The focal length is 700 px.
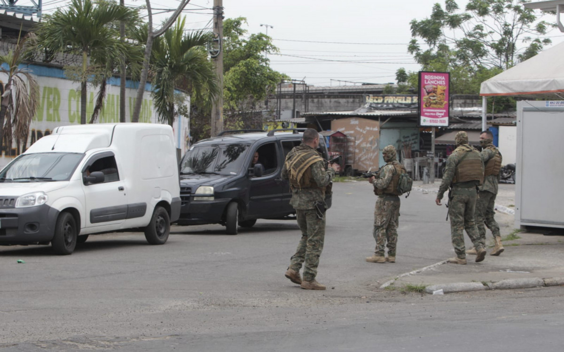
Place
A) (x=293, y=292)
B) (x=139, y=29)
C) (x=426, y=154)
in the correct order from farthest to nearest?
1. (x=426, y=154)
2. (x=139, y=29)
3. (x=293, y=292)

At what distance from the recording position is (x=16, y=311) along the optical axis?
21.8 ft

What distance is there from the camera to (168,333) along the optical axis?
5.96 m

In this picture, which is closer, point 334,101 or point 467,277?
point 467,277

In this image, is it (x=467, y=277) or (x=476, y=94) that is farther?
(x=476, y=94)

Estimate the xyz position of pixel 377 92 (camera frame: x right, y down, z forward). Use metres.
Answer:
(10.90, -9.51, 79.56)

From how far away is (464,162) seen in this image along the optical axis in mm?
10453

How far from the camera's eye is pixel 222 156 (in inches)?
593

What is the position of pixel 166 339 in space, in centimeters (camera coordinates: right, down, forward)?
(-96, 135, 575)

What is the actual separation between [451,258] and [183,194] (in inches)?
228

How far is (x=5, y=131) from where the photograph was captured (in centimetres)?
1527

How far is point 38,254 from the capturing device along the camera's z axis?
35.8 ft

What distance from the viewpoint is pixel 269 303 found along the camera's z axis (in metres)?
7.45

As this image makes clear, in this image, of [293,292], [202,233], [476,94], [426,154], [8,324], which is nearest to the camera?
[8,324]

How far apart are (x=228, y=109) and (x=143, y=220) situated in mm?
38307

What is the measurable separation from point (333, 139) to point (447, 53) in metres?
24.3

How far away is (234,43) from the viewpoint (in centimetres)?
5472

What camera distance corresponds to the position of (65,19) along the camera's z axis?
15.7 metres

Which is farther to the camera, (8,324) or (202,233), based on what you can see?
(202,233)

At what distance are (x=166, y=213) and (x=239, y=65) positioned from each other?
39.3 metres

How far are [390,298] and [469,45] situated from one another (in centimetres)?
5882

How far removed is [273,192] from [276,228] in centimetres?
160

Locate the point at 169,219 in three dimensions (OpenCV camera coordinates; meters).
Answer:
(-2.10, 0.81, 13.07)
